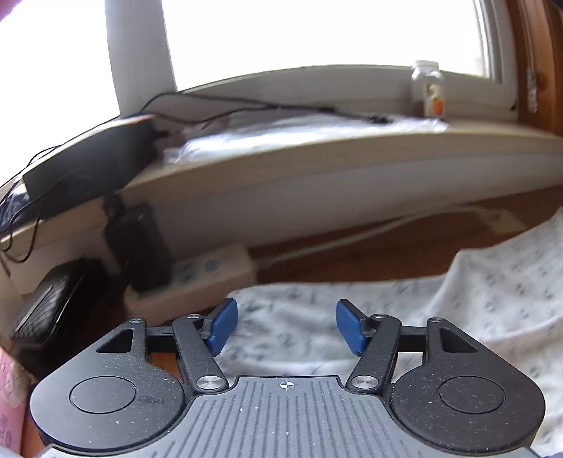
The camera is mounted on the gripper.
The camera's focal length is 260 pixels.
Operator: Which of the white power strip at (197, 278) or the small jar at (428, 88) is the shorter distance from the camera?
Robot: It looks like the white power strip is nearer.
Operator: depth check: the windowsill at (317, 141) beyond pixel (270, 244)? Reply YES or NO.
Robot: NO
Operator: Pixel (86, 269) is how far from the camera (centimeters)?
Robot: Looks like 22.1 centimeters.
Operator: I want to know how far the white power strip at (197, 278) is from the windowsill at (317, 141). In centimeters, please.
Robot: About 15.4 centimeters, straight-line.
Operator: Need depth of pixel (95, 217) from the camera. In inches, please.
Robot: Estimated at 8.2 inches.
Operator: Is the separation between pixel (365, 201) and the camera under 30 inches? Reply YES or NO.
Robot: YES
